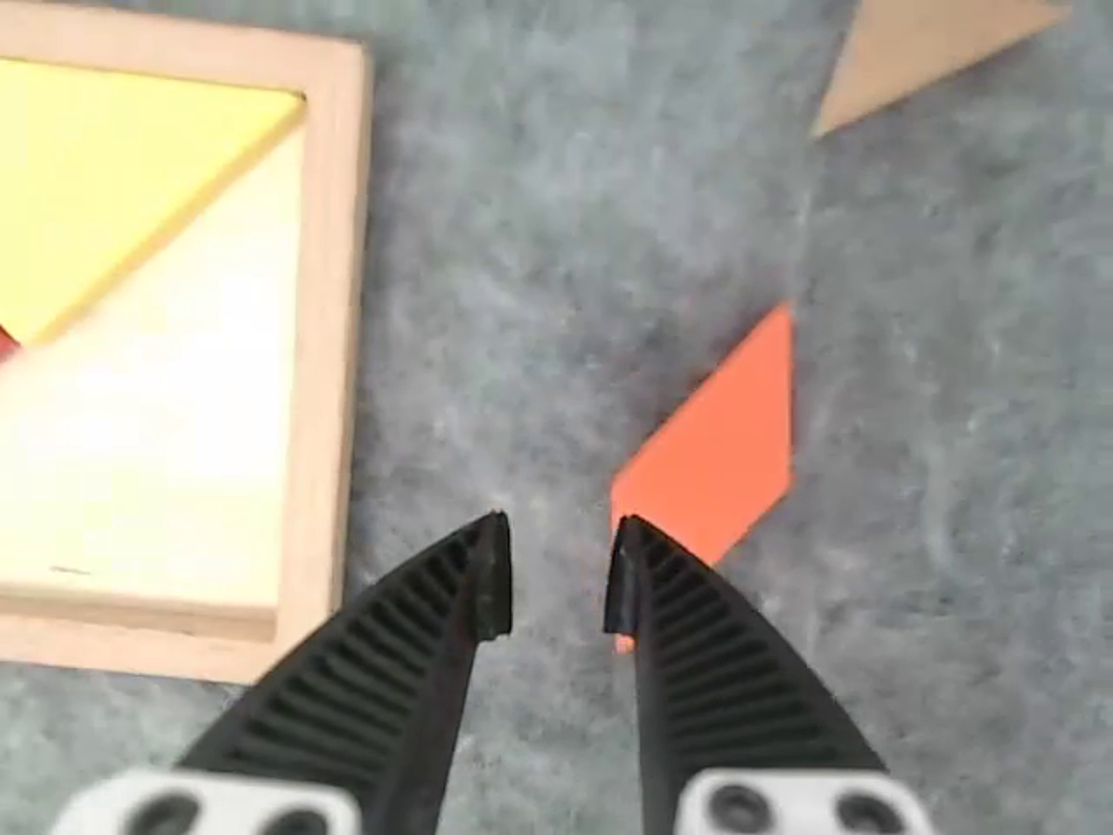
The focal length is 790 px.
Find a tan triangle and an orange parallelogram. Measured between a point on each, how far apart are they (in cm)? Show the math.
Tan triangle: at (922, 42), depth ≈ 14.7 cm
Orange parallelogram: at (712, 456), depth ≈ 15.8 cm
Offset across the image ≈ 8.5 cm
Depth offset = 15.8 - 14.7 = 1.1 cm
Distance = √(offset across the image² + depth offset²) = √(8.5² + 1.1²) = 8.6 cm
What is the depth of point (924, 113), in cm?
15.2
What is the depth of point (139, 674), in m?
0.17
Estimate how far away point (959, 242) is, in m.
0.15
